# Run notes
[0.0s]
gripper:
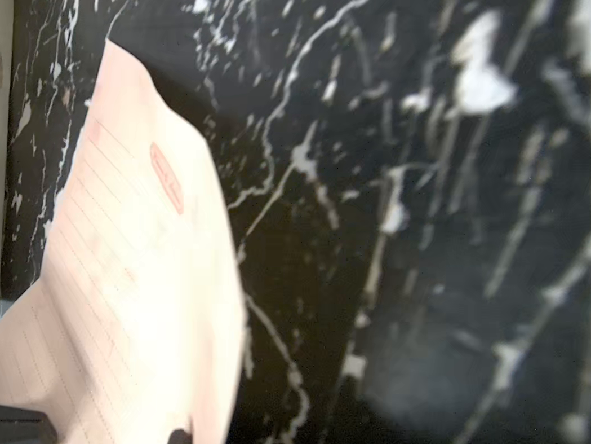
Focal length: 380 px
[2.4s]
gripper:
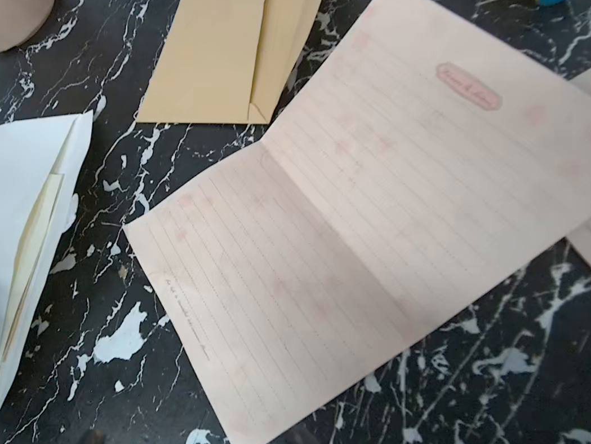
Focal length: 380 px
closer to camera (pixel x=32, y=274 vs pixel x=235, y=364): pixel x=235, y=364
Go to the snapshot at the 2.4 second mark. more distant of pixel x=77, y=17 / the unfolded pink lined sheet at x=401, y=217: pixel x=77, y=17
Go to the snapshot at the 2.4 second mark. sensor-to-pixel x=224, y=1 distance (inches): 11.9
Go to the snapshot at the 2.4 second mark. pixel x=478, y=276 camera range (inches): 7.5
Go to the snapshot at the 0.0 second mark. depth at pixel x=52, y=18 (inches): 6.3
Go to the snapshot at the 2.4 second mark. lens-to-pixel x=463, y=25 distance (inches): 8.3
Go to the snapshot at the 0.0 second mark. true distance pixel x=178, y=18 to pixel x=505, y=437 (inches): 4.6
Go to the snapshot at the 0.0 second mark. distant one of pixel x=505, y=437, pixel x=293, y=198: pixel x=293, y=198
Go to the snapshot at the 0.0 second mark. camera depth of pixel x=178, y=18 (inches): 4.3
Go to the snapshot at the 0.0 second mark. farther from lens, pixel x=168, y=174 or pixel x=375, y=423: pixel x=168, y=174
